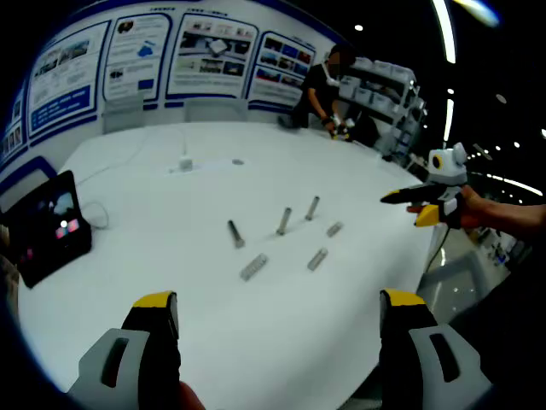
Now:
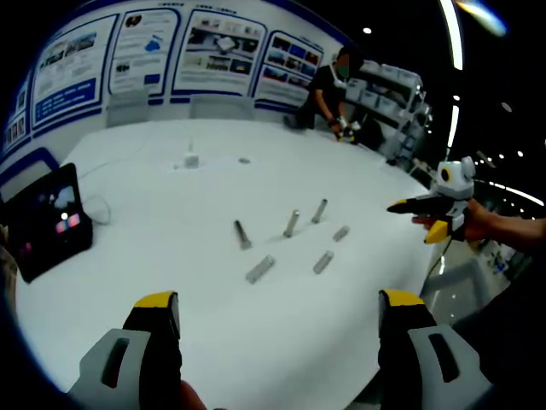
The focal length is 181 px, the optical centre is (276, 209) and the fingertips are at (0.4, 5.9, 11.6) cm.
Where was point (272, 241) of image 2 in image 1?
[265, 239]
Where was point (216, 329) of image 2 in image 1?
[212, 327]
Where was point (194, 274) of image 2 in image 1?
[190, 274]
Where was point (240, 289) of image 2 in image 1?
[235, 289]
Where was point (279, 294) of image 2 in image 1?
[273, 291]
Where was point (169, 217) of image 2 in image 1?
[165, 219]
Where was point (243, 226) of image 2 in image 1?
[236, 226]
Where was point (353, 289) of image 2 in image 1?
[349, 286]
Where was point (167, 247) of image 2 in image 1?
[164, 248]
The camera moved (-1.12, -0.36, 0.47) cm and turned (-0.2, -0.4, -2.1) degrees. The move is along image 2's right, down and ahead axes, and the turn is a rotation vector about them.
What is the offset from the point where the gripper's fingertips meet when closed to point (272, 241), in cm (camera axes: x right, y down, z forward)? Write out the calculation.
Same point in image 1: (265, 239)
Lens distortion: small
With the camera's turn undone = (265, 239) rotated by (0.2, 0.4, 2.1) degrees = (265, 238)
Shift in x = 265 - 272 = -7 px, too small to triangulate
Estimated depth ≈ 31.9 cm
Right of the camera = (x - centre x) · depth / focal length = (272 - 276) · 31.9 / 181 = -0.7 cm
Down from the camera = (y - centre y) · depth / focal length = (241 - 209) · 31.9 / 181 = 5.6 cm
From the fingertips = (right, down, depth) - fingertips = (-0.7, 5.6, 31.9) - (0.4, 5.9, 11.6) = (-1.1, -0.3, 20.3) cm
If I closed now, would that point be between the fingertips? no
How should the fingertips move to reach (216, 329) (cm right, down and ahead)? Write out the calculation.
Same point in image 1: (212, 327)
Lens distortion: too large to triangulate
Estimated depth ≈ 17.6 cm
Right of the camera ≈ -7.2 cm
Down from the camera ≈ 14.5 cm
From the fingertips = (right, down, depth) - fingertips = (-7.2, 14.5, 17.6) - (0.4, 5.9, 11.6) = (-7.6, 8.6, 6.0) cm
If I closed now, would that point be between the fingertips? no
